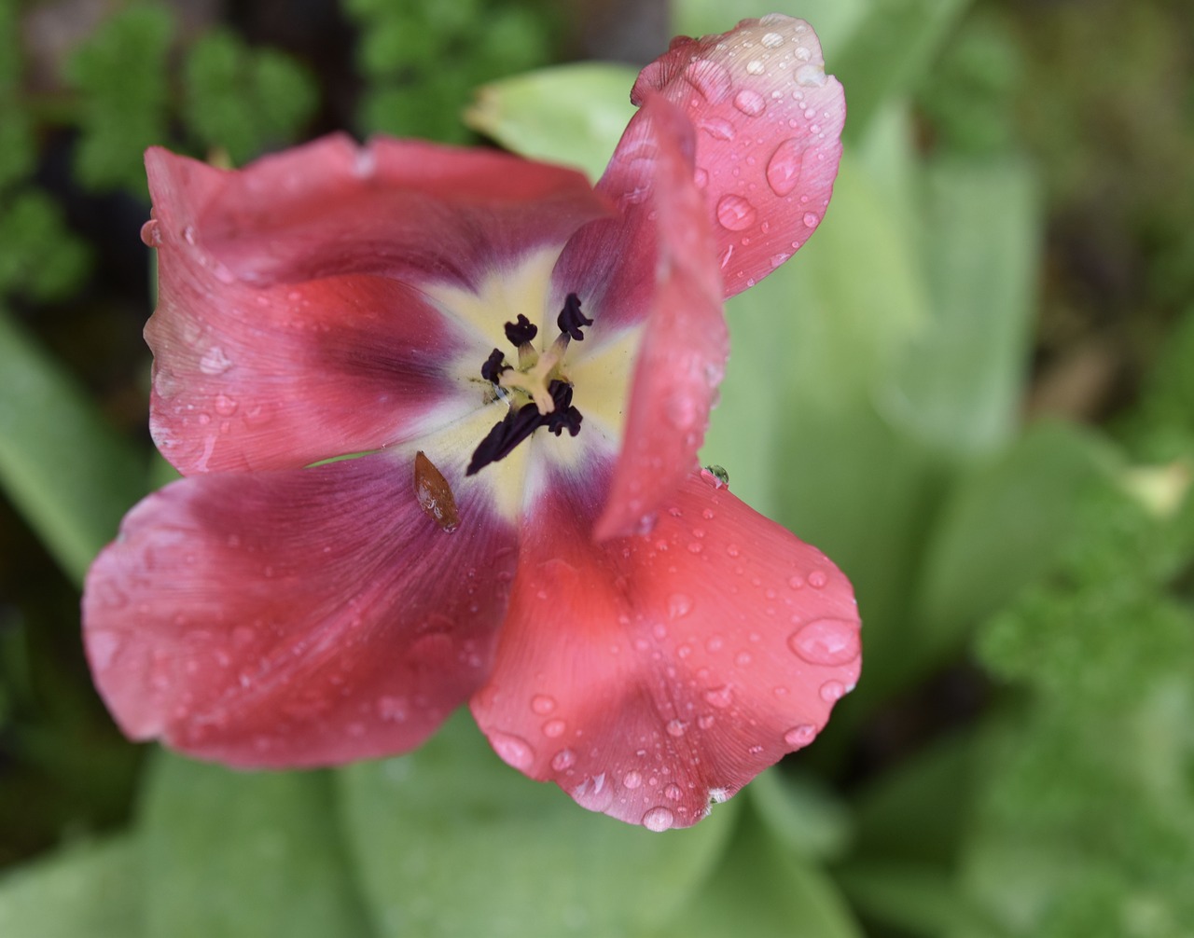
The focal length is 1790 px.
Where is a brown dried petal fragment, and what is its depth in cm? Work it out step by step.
Pixel: (435, 493)
Edges: (416, 454), (451, 530)
Apparent size = √((451 − 416)² + (530 − 454)²) = 84 px
True size ≈ 1.1 cm
Distance = focal length × true size / apparent size = 1790 × 1.1 / 84 = 23.4 cm
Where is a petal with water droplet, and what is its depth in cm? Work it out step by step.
Pixel: (294, 611)
Edges: (86, 640), (506, 586)
Apparent size = √((506 − 86)² + (640 − 586)²) = 423 px
True size ≈ 4.7 cm
Distance = focal length × true size / apparent size = 1790 × 4.7 / 423 = 19.9 cm
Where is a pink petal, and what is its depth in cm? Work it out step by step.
Pixel: (664, 303)
Edges: (649, 92), (649, 521)
Apparent size = 521 − 92 = 429 px
True size ≈ 4.2 cm
Distance = focal length × true size / apparent size = 1790 × 4.2 / 429 = 17.5 cm
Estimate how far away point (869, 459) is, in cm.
32.2
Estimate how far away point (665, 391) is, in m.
0.172
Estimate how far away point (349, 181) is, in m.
0.172
